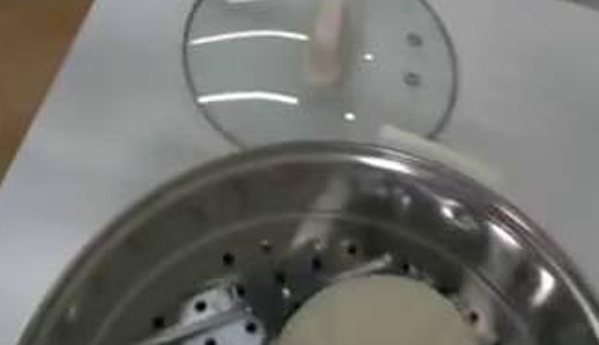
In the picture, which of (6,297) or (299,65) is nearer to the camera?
(6,297)

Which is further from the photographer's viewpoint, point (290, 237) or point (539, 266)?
point (290, 237)

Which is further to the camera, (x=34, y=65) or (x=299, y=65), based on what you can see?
(x=34, y=65)

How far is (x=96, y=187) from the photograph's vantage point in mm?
546

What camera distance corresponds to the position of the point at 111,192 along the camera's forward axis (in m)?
0.544

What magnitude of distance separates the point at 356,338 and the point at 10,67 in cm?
149.2

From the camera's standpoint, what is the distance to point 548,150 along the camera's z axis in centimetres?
61.3

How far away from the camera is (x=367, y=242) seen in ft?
1.237

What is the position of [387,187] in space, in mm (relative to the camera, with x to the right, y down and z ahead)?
(52, 9, 349)

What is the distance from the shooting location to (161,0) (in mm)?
663

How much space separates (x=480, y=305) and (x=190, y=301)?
0.175 metres

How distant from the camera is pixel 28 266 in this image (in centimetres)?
50.5

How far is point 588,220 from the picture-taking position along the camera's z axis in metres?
0.575

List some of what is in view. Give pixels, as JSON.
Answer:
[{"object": "glass lid", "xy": [321, 47]}]

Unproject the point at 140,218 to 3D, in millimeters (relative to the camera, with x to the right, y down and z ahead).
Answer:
(-76, 23, 300)

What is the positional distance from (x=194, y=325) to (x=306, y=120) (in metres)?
0.294

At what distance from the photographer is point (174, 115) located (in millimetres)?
591

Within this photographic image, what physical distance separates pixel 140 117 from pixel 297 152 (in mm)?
300
